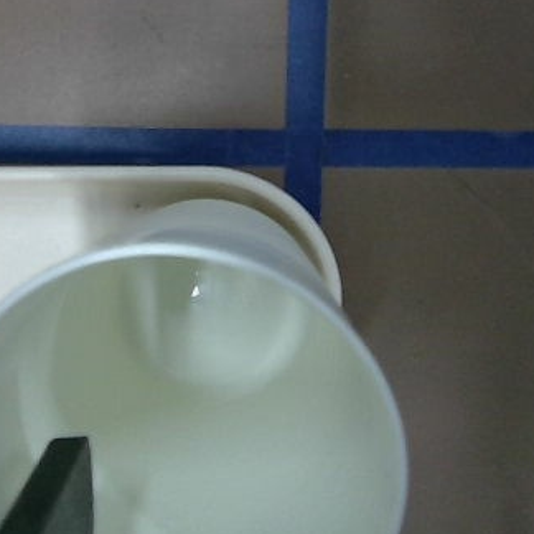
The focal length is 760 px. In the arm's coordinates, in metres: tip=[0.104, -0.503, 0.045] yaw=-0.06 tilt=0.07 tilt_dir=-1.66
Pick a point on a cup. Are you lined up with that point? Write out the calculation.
Cup: at (170, 422)
Spot straight below the gripper: (331, 451)
Gap right in the picture: about -0.038 m
Gap up in the picture: about -0.007 m, ignoring height (the point only appears above the landing spot because of the viewpoint)
Picture right, in the arm's axes = (cos(yaw), sin(yaw)) = (cos(-0.06), sin(-0.06)) = (0.998, -0.060)
Picture up, in the arm's axes = (-sin(yaw), cos(yaw)) = (0.060, 0.998)
Move = gap right * picture right + gap up * picture up = -0.038 * (0.998, -0.060) + (-0.007) * (0.060, 0.998) = (-0.038, -0.005) m
Goal = tip + move = (0.104, -0.503) + (-0.038, -0.005) = (0.066, -0.508) m
Distance to move = sqrt((-0.038)^2 + (-0.005)^2) = 0.038 m
Lined up (within 0.02 m)? 0.038 >= 0.02, so no
